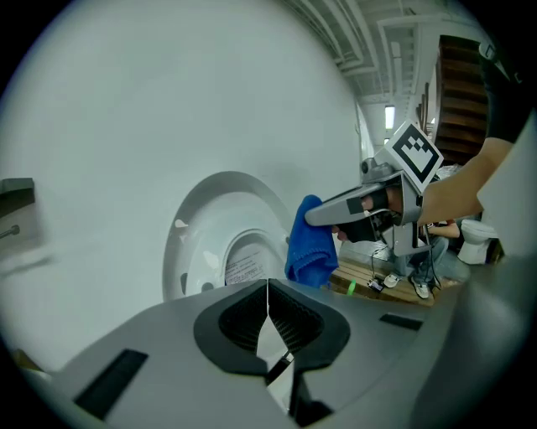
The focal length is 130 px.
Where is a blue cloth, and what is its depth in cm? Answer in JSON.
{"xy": [312, 258], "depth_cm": 16.1}
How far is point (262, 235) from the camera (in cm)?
30.1
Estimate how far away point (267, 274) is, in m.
0.343
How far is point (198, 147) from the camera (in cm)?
26.2
